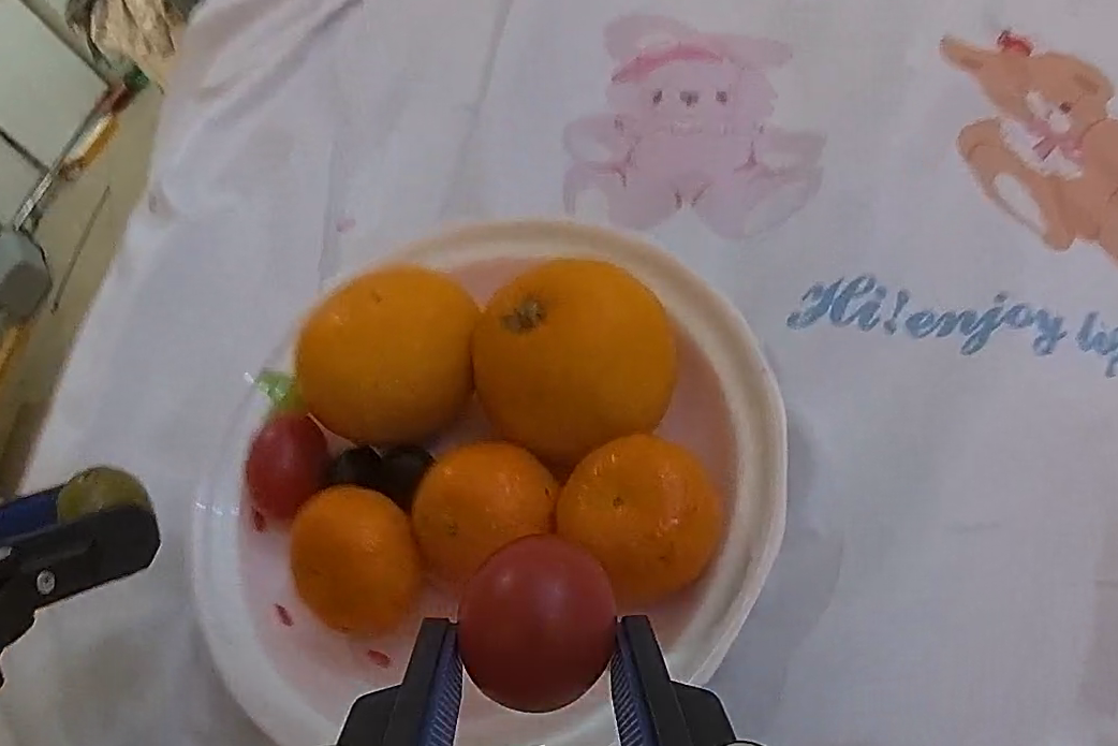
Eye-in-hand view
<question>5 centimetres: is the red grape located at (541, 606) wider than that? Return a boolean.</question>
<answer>false</answer>
